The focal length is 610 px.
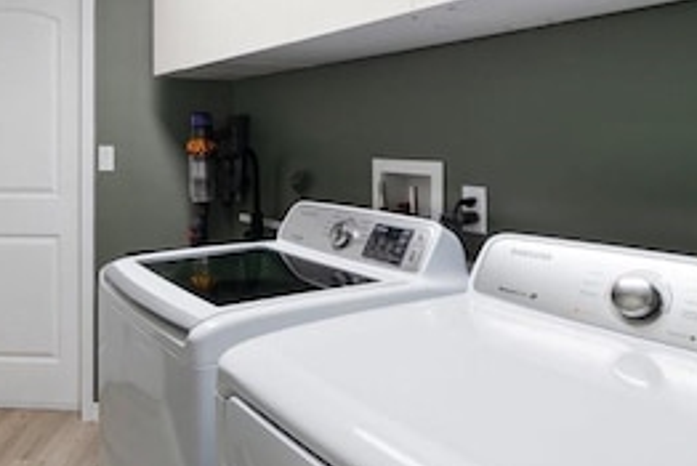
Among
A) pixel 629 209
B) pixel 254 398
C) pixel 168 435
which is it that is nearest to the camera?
pixel 254 398

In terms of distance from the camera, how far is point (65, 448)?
8.33 feet

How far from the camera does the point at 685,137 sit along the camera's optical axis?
4.14 feet

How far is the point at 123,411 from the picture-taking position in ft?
4.29

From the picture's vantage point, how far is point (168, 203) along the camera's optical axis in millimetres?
2713

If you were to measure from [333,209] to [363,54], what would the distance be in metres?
0.48

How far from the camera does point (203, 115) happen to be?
97.1 inches

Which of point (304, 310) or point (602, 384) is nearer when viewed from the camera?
point (602, 384)

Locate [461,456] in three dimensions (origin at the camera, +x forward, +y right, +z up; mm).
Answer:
(659, 92, -204)

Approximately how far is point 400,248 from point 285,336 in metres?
0.55

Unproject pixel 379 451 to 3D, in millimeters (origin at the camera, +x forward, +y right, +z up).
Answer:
(676, 17, -211)

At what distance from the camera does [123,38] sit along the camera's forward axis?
2.55 m

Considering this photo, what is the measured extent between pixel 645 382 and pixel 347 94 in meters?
1.31

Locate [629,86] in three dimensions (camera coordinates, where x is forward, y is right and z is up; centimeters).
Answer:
(132, 52, 30)

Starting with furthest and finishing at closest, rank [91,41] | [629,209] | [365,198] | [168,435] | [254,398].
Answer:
[91,41] > [365,198] > [629,209] > [168,435] > [254,398]

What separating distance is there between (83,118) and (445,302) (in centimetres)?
205

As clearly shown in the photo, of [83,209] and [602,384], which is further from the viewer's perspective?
[83,209]

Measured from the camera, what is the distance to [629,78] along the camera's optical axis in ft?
4.31

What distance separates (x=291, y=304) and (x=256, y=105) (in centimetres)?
153

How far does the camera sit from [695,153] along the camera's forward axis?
1253mm

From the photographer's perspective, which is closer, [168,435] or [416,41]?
[168,435]

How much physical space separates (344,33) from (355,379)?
32.5 inches

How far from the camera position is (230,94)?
2.67 metres
